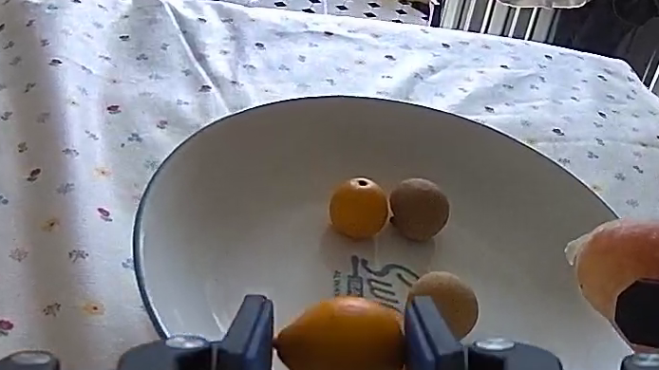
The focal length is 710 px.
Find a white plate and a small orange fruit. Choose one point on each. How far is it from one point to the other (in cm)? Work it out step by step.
White plate: pixel (198, 175), depth ≈ 28.0 cm
Small orange fruit: pixel (357, 207), depth ≈ 30.0 cm
Offset in the image plane ≈ 6.5 cm
Depth offset = 30.0 - 28.0 = 2.0 cm
Distance = √(offset in the image plane² + depth offset²) = √(6.5² + 2.0²) = 6.8 cm
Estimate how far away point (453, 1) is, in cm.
130.8
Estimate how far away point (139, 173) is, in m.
0.321
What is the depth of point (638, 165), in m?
0.418
